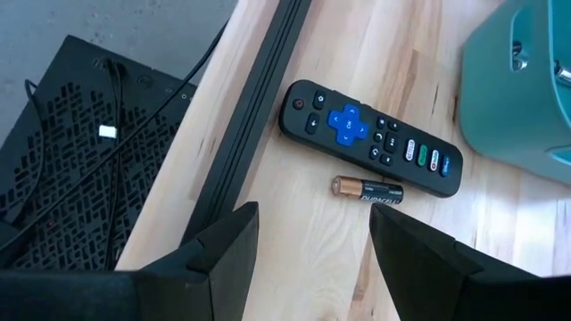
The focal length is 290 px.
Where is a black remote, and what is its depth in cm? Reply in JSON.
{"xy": [334, 124], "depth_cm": 18.1}
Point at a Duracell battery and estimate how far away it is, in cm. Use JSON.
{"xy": [371, 191], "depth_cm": 19.0}
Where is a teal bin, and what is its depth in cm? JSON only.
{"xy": [514, 107], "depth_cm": 18.2}
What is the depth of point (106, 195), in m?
0.365
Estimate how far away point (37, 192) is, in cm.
35.0
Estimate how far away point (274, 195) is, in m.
0.181
